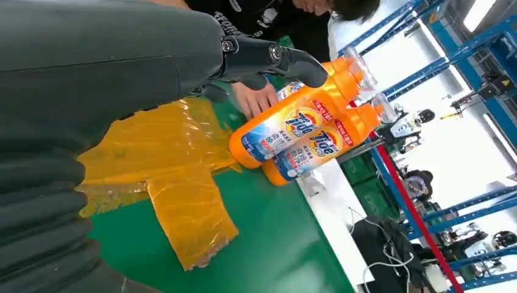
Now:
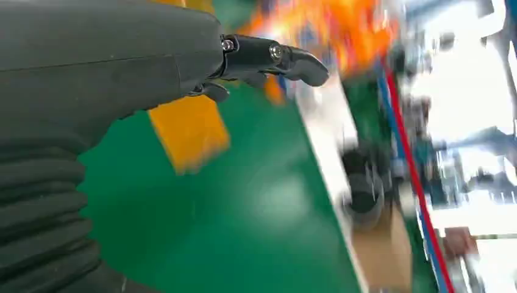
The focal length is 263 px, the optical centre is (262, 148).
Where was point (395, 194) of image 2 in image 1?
[423, 274]
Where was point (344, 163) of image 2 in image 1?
[359, 244]
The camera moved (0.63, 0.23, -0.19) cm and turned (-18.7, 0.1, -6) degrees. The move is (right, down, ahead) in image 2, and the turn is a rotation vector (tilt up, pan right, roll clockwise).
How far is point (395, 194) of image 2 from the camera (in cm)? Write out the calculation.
Same point in image 1: (423, 274)
Lens distortion: small
Without the rotation = (423, 274) rotated by (18.7, -0.1, 6) degrees = (398, 194)
Disparity in x = 398 - 395 = 3 px, too small to triangulate
Estimated depth: about 82.5 cm
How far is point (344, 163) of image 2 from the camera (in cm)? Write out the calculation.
Same point in image 1: (359, 244)
Lens distortion: small
Without the rotation = (359, 244) rotated by (18.7, -0.1, 6) degrees = (347, 163)
Disparity in x = 347 - 344 = 3 px, too small to triangulate
Estimated depth: about 84.1 cm
